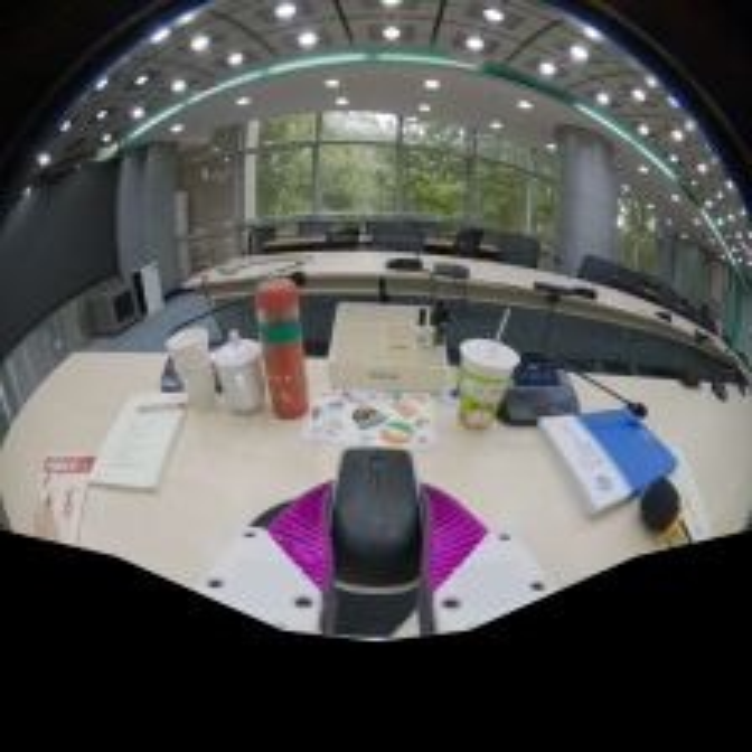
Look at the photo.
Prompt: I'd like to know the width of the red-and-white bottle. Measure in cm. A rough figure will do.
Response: 6 cm

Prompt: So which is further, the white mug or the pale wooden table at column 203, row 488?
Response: the white mug

